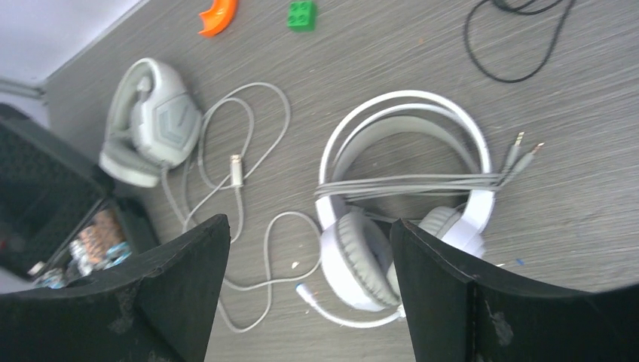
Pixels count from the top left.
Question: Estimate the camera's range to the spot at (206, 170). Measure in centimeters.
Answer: approx. 51.8 centimeters

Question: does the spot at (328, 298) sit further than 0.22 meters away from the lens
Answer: yes

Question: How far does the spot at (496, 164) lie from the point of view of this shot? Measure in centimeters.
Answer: approx. 33.2 centimeters

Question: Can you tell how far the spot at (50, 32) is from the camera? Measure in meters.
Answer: approx. 0.652 meters

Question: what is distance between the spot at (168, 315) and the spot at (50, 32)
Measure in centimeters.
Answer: approx. 82.4 centimeters

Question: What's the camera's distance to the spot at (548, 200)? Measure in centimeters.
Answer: approx. 31.1 centimeters

